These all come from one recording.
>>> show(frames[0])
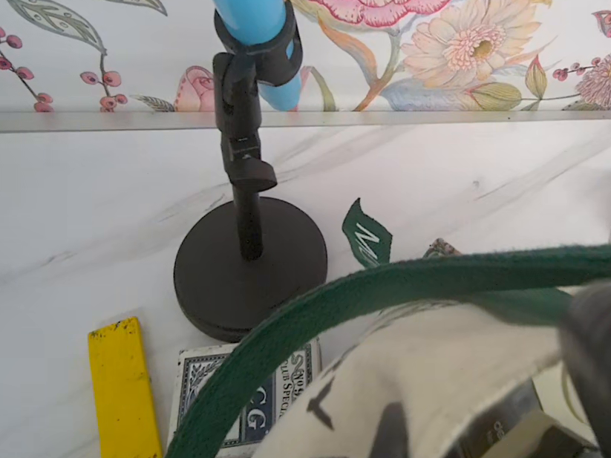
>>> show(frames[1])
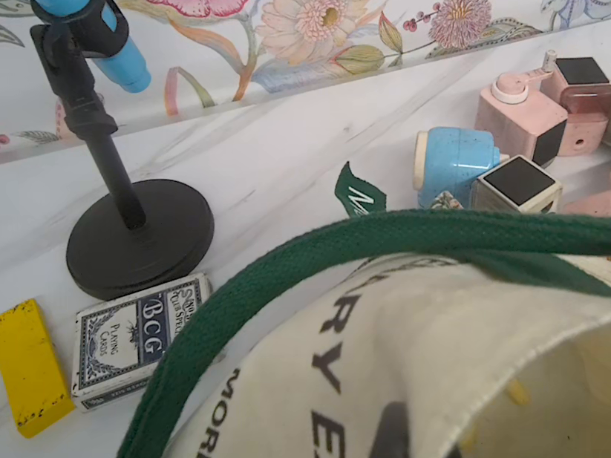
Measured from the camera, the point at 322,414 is 12 cm away.
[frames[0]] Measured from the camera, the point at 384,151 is 47 cm away.
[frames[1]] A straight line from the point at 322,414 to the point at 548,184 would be 29 cm long.
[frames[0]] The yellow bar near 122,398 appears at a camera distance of 36 cm.
